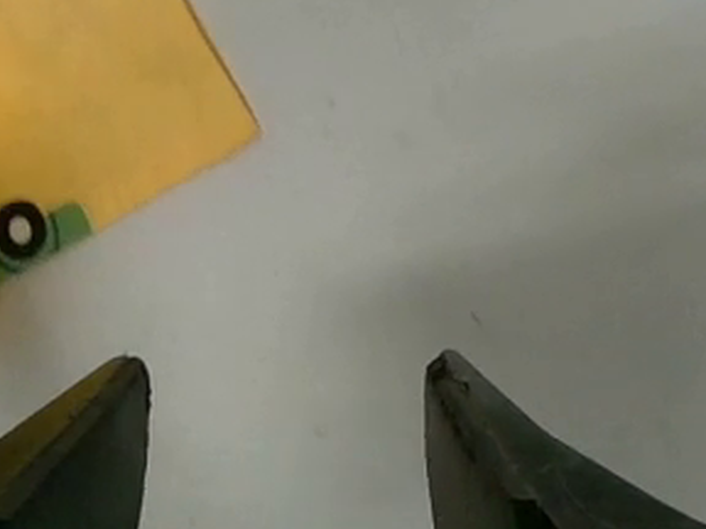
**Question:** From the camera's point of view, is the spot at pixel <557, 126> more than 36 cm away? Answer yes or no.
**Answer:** no

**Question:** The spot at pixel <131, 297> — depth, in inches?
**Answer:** Close to 10.3 in.

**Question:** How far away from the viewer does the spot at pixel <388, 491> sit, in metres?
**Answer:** It's about 0.248 m away.

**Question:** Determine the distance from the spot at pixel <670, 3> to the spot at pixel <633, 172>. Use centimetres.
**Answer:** Close to 3.2 cm.

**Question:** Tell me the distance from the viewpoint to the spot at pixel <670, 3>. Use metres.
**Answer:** About 0.172 m.

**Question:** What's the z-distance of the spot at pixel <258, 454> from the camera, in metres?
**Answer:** I'd say 0.264 m.

